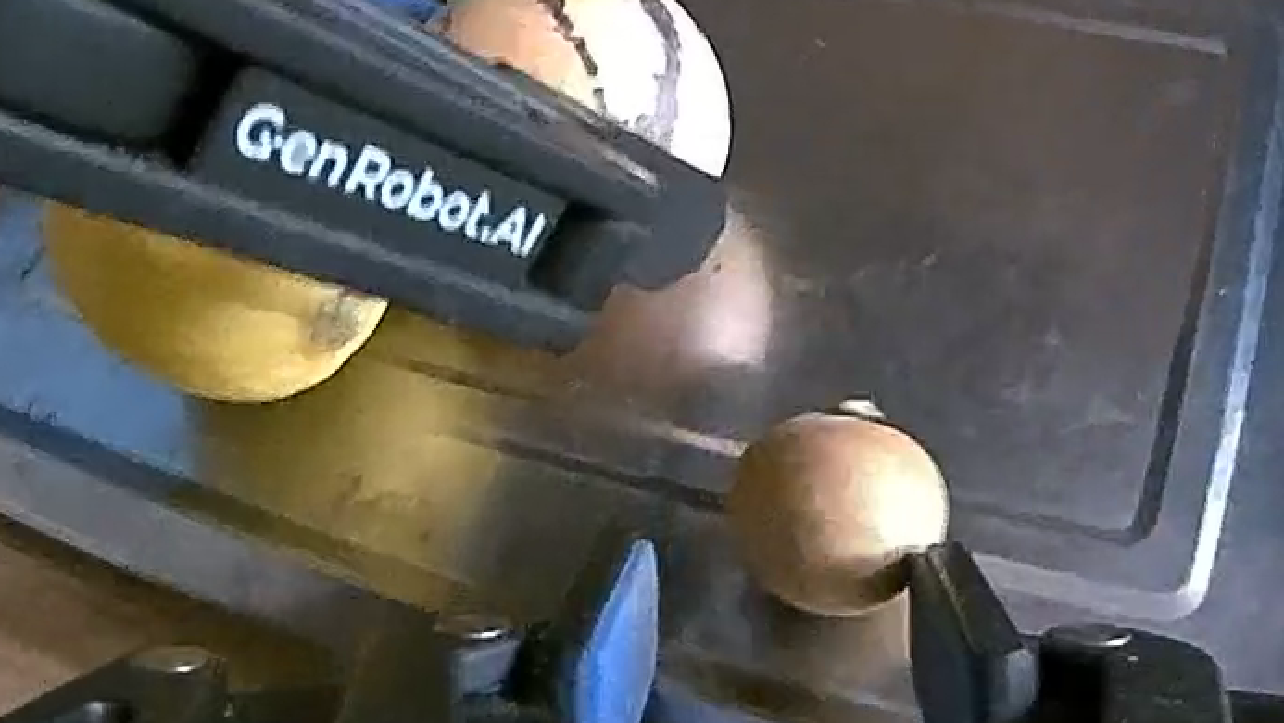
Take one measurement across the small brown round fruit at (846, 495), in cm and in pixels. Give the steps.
True size: about 2.7 cm
Endpoints: (756, 586), (908, 434)
Apparent size = sqrt((908 - 756)^2 + (586 - 434)^2) = 215 px
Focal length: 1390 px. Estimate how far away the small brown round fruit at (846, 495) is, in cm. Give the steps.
Depth = focal length * true size / apparent size = 1390 * 2.7 / 215 = 17.5 cm
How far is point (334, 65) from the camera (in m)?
0.11
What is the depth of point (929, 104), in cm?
24.4
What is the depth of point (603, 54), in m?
0.19
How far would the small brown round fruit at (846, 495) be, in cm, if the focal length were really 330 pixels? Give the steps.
Depth = focal length * true size / apparent size = 330 * 2.7 / 215 = 4.1 cm
